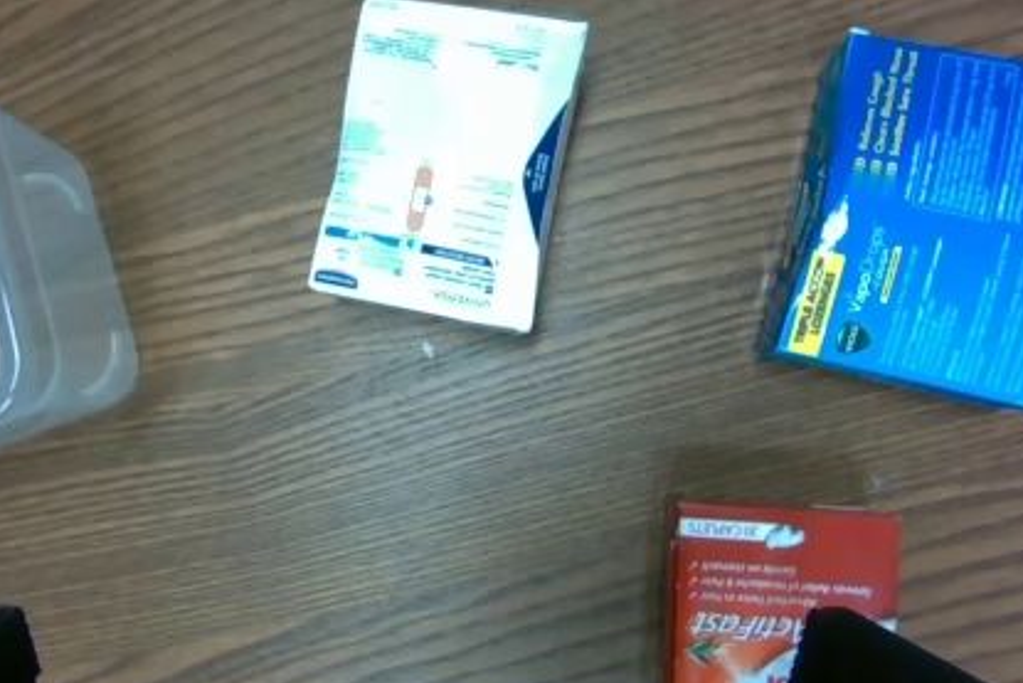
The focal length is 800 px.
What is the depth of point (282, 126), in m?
0.33
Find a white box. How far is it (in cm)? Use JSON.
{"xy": [467, 70], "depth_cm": 28.1}
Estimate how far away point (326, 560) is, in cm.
31.8
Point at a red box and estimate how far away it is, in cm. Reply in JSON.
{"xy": [767, 563], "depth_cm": 26.3}
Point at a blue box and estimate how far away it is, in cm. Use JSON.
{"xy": [955, 139], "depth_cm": 26.0}
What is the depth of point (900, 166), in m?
0.26
